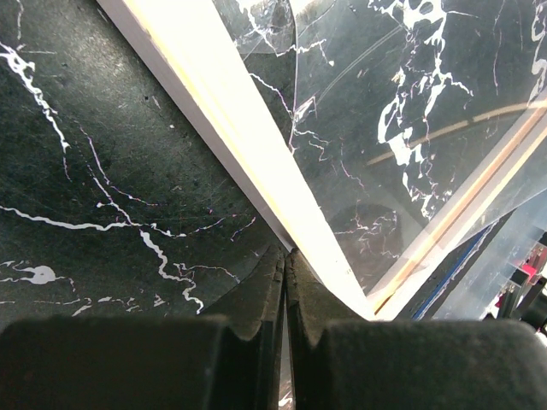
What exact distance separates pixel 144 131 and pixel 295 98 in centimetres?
5.4

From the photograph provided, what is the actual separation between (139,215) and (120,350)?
0.284 feet

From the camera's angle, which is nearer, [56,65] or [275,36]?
[56,65]

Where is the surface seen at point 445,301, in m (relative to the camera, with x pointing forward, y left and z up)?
(0.438, -0.210, -0.118)

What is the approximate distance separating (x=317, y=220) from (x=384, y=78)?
0.224 feet

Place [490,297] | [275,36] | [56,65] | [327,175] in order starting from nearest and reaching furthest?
[56,65]
[275,36]
[327,175]
[490,297]

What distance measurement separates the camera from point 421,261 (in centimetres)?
29.0

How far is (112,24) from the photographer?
84 mm

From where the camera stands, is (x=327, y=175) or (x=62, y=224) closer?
(x=62, y=224)

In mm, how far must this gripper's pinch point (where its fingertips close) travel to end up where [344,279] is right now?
75

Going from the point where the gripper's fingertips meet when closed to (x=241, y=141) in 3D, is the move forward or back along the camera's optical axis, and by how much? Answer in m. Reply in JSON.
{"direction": "back", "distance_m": 0.033}

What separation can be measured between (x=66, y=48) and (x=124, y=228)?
0.051 metres

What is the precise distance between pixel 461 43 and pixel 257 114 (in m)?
0.131

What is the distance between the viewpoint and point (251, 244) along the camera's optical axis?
153 millimetres

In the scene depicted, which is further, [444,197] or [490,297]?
[490,297]

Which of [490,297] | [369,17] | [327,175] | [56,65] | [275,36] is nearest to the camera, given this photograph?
[56,65]

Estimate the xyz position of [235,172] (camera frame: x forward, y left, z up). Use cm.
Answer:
(12.5, 1.3, 1.1)

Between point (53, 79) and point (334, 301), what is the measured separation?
0.267 feet

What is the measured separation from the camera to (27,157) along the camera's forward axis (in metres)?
0.087

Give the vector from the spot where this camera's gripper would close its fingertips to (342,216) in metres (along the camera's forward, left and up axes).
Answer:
(0.038, -0.031, 0.013)

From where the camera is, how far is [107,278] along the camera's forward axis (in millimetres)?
116

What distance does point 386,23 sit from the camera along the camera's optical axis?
0.140 meters

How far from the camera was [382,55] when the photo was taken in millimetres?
147

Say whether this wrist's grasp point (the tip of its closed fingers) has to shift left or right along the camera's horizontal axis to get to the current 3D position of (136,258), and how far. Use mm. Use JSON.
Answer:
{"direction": "left", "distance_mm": 48}

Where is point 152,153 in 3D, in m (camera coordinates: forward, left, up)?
(0.106, 0.034, 0.015)

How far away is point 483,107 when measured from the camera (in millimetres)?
235

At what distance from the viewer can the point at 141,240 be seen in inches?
4.63
